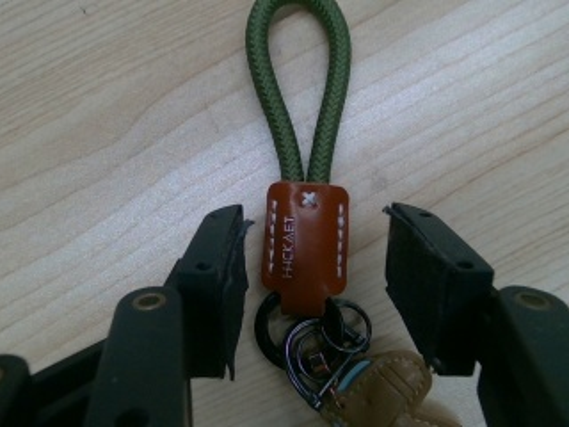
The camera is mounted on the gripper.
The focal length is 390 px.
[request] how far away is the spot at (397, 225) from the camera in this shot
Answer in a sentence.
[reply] The spot at (397, 225) is at a depth of 9.2 cm.
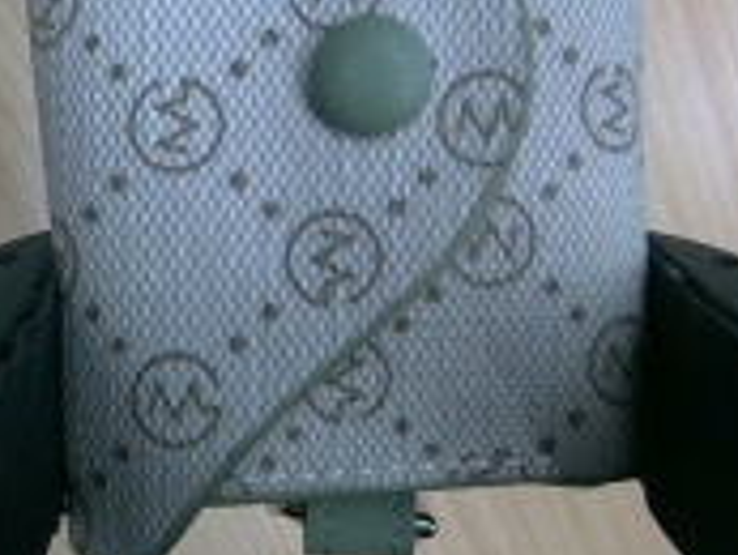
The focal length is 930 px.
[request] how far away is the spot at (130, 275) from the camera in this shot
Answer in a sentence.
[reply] The spot at (130, 275) is at a depth of 7.5 cm.
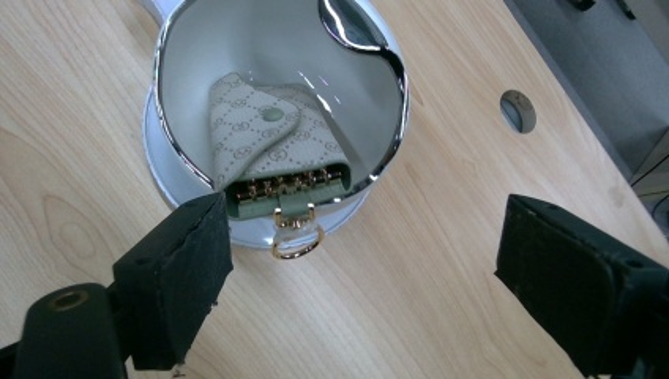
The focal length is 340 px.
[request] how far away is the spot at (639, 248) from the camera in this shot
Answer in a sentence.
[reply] The spot at (639, 248) is at a depth of 37.3 cm.
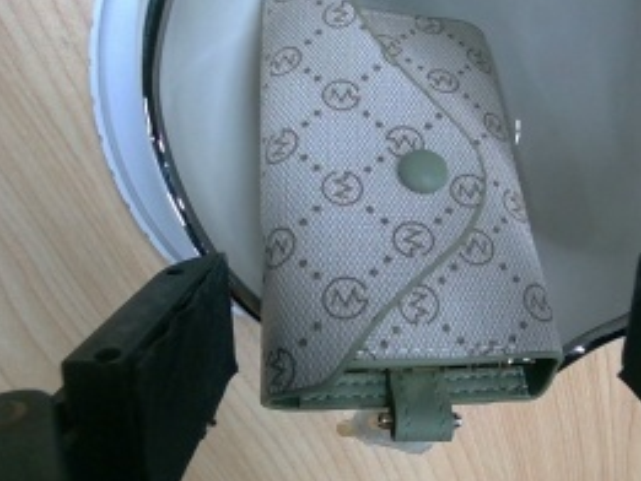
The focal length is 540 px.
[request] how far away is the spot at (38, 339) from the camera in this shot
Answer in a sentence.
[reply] The spot at (38, 339) is at a depth of 17.6 cm.
